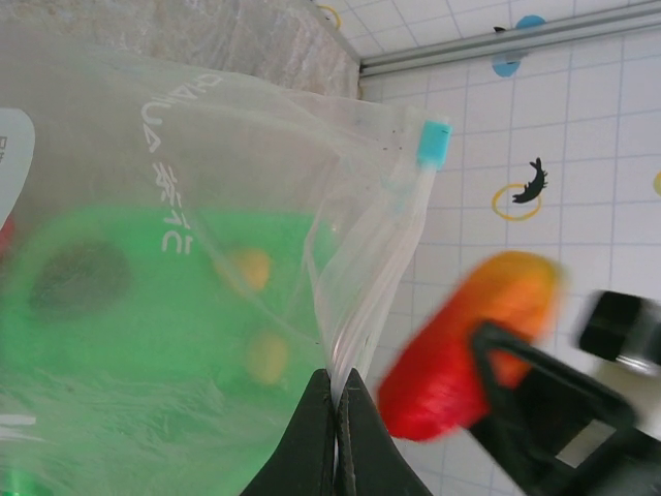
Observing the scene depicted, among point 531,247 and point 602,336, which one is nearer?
point 602,336

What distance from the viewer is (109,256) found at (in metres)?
0.23

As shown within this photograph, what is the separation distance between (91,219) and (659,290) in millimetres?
755

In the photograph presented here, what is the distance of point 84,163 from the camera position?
0.23m

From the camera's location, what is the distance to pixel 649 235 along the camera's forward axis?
2.055 ft

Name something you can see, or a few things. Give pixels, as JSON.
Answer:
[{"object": "zip-top bag", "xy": [155, 207]}]

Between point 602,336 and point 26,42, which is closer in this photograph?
point 602,336

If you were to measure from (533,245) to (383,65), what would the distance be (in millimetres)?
463

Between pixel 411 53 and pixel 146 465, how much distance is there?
81.7 cm

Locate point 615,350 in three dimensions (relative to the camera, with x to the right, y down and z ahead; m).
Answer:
(0.157, 0.055, 0.220)

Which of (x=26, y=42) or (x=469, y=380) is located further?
(x=26, y=42)

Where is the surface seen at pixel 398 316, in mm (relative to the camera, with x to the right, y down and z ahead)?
(136, 132, 802)

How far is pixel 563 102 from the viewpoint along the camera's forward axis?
2.284ft

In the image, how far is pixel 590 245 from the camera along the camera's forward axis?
66.3 cm

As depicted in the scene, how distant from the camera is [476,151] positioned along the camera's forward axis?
75.8cm

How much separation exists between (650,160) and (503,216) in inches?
9.05

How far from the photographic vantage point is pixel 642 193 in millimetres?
635

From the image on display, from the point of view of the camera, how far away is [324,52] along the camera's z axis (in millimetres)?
681
